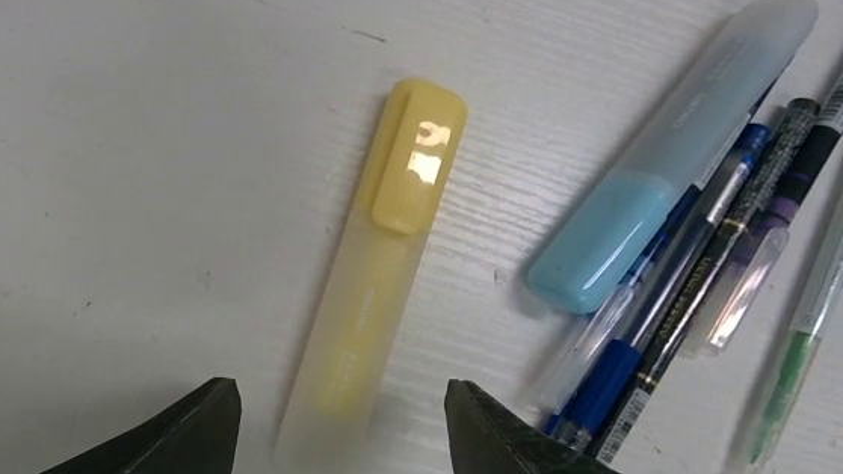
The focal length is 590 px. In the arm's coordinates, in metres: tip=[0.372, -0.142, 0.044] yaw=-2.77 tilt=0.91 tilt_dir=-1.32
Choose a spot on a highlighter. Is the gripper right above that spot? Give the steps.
Highlighter: at (425, 118)
Where the gripper would land: (332, 384)
Error right in the picture ≈ 0.026 m
Error up in the picture ≈ 0.075 m
Picture right, in the arm's axes = (cos(yaw), sin(yaw)) = (cos(-2.77), sin(-2.77)) = (-0.932, -0.363)
Picture up, in the arm's axes = (-sin(yaw), cos(yaw)) = (0.363, -0.932)
Move = error right × picture right + error up × picture up = 0.026 × (-0.932, -0.363) + 0.075 × (0.363, -0.932) = (0.003, -0.079) m
New position = tip + move = (0.372, -0.142) + (0.003, -0.079) = (0.375, -0.221) m
Length of the move = √(0.003² + (-0.079)²) = 0.079 m
Lined up (within 0.02 m)? 0.079 ≥ 0.02, so no
